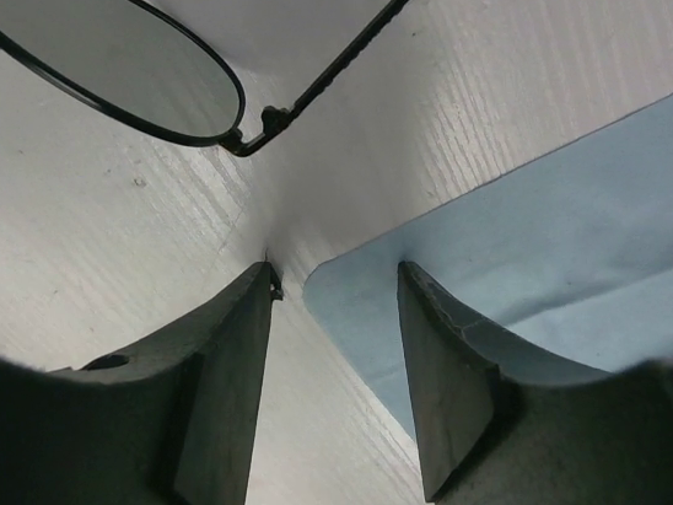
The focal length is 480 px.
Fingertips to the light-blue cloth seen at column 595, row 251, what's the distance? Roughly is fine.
roughly 3 inches
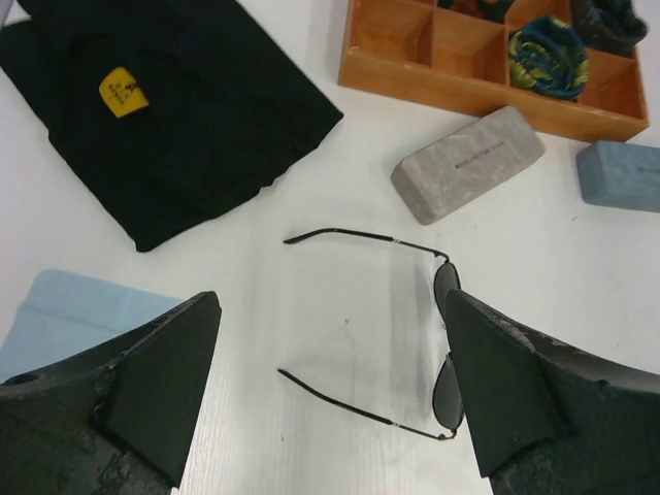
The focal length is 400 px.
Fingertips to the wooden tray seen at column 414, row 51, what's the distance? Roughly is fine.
roughly 16 inches
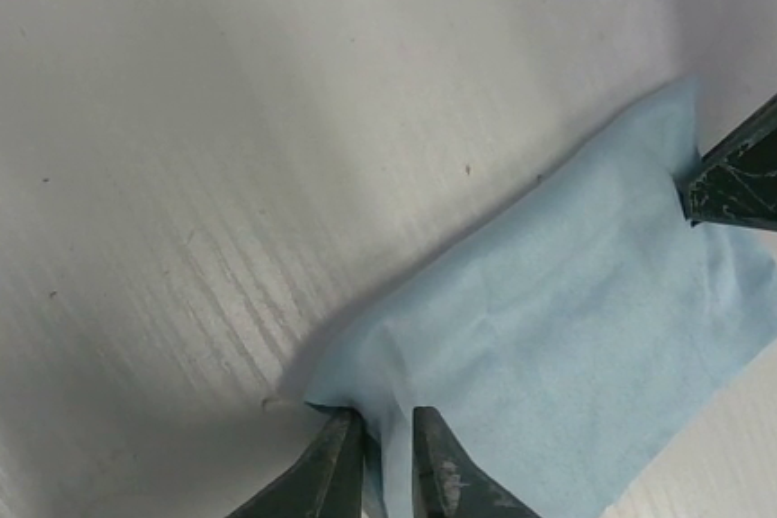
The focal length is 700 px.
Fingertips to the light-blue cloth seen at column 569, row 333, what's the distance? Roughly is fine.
roughly 2 inches
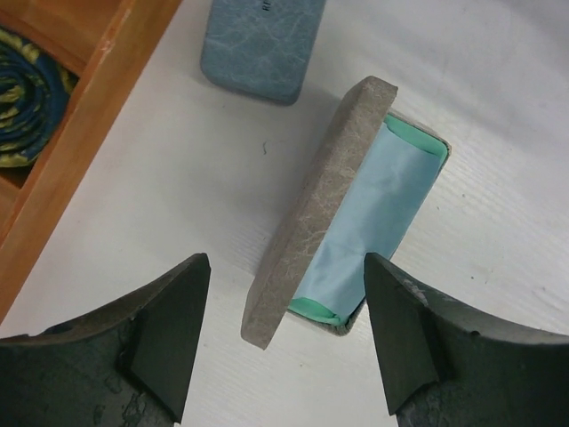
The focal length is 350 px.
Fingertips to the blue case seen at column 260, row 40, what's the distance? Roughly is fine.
roughly 5 inches
